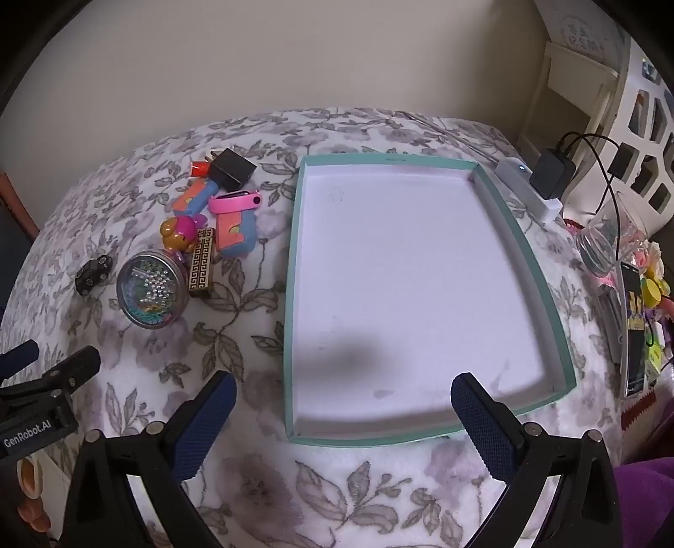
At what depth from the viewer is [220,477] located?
143mm

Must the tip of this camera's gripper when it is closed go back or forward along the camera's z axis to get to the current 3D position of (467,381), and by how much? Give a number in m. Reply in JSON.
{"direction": "back", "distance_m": 0.038}

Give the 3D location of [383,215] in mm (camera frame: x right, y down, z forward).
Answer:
(44, -84, 259)

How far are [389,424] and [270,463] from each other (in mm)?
90

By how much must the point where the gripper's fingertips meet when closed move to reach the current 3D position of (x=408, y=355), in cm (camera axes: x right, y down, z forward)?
(4.9, 0.8, 5.9)

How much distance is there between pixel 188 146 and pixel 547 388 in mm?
652

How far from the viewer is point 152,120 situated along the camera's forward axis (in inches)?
15.98

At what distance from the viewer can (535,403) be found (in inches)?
6.26

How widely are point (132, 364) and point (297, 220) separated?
0.215 meters

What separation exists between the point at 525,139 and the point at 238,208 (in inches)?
24.14

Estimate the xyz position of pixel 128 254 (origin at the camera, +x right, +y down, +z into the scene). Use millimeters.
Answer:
(-279, -56, 252)

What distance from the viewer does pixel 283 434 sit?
16.2 cm

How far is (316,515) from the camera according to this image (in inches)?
5.17

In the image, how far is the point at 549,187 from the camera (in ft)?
0.766

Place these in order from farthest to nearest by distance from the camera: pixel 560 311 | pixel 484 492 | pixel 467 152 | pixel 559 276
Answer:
pixel 467 152
pixel 559 276
pixel 560 311
pixel 484 492

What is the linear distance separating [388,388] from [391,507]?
0.091 m

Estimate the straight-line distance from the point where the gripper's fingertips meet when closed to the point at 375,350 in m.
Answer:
0.067

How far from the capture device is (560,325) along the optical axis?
0.164 metres

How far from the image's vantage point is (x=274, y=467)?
150mm

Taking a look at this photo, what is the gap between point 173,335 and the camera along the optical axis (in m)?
0.200

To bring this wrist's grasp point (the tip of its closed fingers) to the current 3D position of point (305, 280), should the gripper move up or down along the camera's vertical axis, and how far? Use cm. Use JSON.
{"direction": "up", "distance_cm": 5.1}

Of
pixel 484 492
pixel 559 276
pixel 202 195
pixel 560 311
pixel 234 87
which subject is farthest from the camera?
pixel 234 87

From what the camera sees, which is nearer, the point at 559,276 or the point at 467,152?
the point at 559,276

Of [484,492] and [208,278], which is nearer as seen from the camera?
[484,492]

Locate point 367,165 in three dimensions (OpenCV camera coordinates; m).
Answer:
(0.031, -0.159, 0.285)

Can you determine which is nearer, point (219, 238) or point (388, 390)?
point (388, 390)

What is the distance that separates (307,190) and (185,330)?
0.655ft
